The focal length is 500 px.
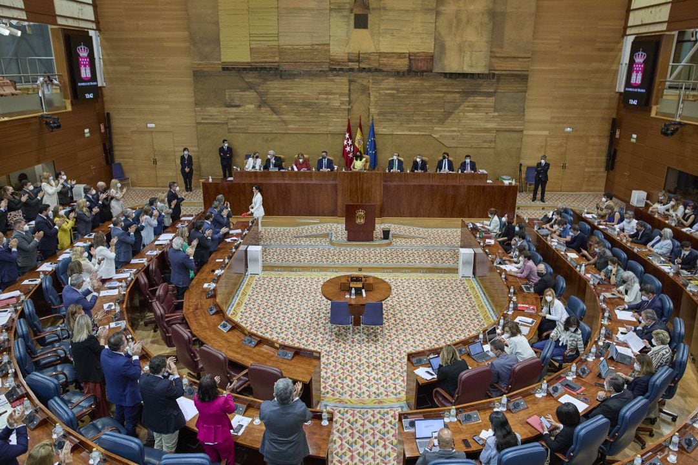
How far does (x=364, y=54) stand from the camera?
1777 centimetres

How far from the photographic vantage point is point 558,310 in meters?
7.85

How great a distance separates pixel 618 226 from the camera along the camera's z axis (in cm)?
1214

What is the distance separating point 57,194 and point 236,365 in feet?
33.5

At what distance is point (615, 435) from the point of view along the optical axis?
541cm

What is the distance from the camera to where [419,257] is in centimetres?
1312

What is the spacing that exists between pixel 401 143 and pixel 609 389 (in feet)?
45.9

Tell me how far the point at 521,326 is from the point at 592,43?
47.6ft

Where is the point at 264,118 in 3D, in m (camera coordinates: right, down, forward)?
(-3.12, -4.23, 18.58)

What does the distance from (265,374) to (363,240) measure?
8287 millimetres

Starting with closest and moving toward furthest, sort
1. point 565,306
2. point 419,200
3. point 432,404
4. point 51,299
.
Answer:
point 432,404, point 51,299, point 565,306, point 419,200

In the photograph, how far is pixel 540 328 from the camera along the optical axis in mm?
8039

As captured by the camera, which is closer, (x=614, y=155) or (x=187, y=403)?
(x=187, y=403)

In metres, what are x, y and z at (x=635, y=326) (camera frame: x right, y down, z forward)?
(4.40, 1.44, 7.71)

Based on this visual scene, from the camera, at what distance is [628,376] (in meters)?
6.23

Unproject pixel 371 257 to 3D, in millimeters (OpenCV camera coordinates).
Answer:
(600, 642, 13148)

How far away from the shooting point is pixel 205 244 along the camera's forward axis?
10.3m

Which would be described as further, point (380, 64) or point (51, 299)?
point (380, 64)

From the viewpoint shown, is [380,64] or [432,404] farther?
[380,64]

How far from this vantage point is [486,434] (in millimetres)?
5293

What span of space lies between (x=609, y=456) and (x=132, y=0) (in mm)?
19643

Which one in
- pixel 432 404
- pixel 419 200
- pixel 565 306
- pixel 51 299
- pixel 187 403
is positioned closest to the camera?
pixel 187 403

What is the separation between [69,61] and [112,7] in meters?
2.97
